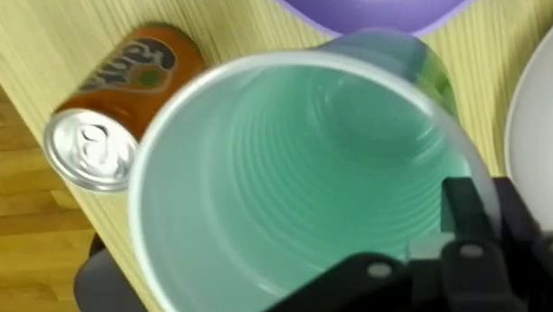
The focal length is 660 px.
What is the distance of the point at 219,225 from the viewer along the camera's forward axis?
0.646ft

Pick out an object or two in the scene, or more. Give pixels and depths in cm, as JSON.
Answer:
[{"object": "green cup", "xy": [310, 194], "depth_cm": 22.7}]

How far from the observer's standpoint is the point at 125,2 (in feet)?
1.399

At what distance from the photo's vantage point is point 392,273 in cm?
11.8

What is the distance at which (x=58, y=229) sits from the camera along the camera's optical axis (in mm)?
1597

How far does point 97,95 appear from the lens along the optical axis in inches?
13.83

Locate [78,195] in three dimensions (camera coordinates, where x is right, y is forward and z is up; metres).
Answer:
(-0.147, 0.522, -0.030)

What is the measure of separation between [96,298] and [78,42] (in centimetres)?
56.1

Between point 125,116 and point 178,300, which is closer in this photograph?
point 178,300

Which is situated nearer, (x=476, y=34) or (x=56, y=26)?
(x=476, y=34)

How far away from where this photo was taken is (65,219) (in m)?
1.575

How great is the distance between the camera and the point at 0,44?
18.40 inches

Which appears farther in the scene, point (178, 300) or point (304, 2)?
point (304, 2)

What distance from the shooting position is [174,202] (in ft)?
0.599

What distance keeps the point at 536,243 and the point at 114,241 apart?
1.485 ft

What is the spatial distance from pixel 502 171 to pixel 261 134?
0.862ft

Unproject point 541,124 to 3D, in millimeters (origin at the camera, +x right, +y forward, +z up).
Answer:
(164, 394, 20)

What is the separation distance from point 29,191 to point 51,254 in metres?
0.190
